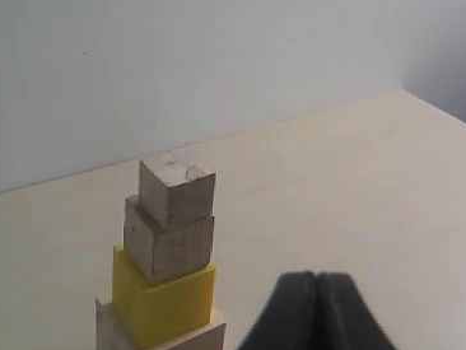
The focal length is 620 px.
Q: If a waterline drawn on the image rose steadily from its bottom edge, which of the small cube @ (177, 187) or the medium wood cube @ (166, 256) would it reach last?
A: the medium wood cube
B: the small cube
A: B
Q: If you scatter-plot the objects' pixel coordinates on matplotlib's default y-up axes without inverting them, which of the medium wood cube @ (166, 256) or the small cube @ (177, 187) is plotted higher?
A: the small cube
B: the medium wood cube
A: B
